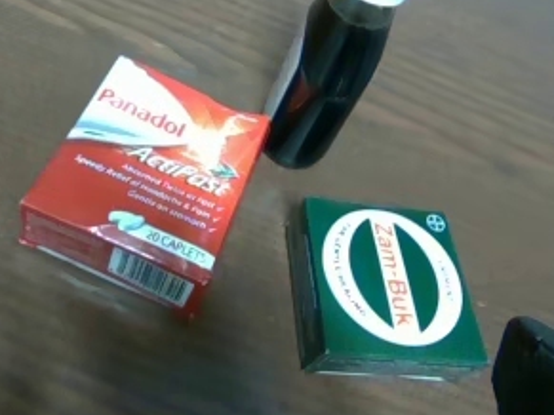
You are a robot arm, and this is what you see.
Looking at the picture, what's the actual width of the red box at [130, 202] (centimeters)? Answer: 6.9 cm
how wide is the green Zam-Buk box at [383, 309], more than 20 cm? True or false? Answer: false
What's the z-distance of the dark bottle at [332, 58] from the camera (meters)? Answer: 0.243 m
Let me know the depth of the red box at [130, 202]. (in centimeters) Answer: 22.3 cm
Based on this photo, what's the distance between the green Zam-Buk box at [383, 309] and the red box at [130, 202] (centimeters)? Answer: 9.9 cm
